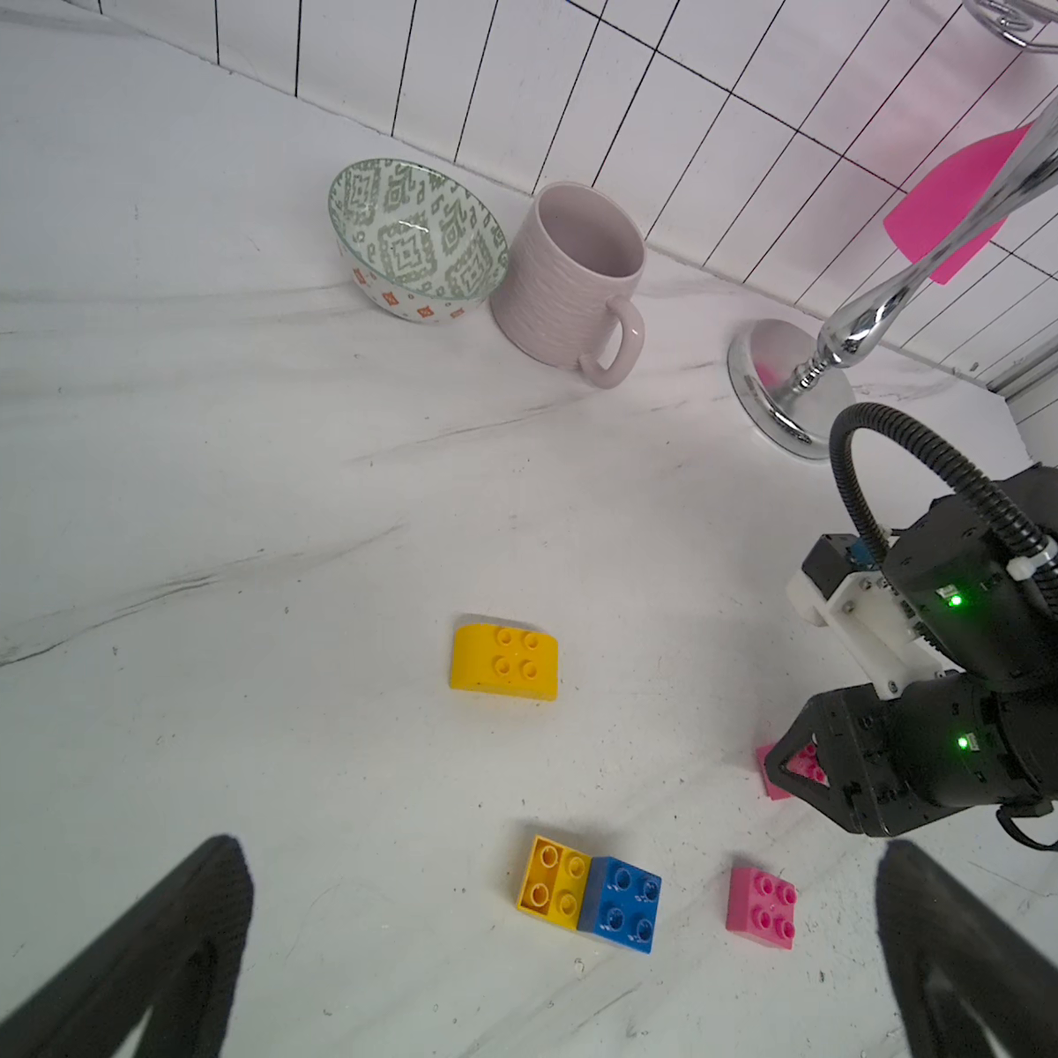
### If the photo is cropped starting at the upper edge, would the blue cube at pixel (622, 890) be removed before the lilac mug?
No.

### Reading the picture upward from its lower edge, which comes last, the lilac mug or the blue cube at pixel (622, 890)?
The lilac mug.

